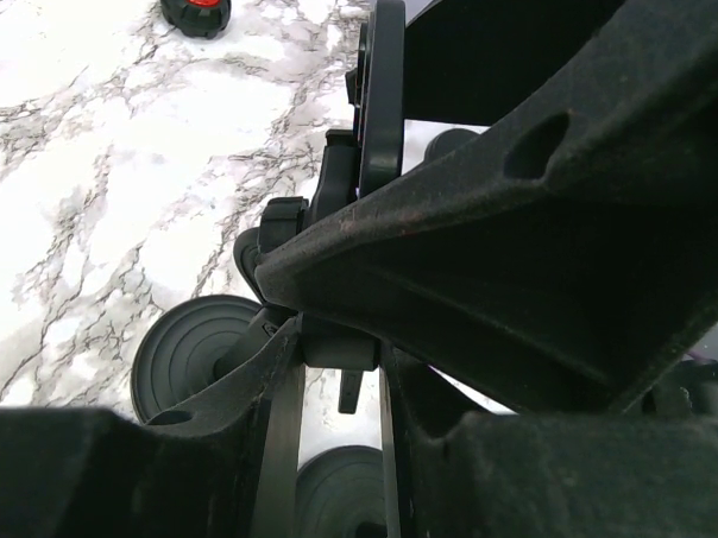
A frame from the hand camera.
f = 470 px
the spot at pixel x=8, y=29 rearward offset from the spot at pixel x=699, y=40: 307 millimeters
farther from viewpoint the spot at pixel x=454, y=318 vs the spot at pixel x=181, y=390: the spot at pixel x=181, y=390
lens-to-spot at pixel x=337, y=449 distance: 322 millimeters
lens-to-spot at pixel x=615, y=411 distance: 76 millimeters
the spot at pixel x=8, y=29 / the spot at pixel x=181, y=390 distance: 296 millimeters
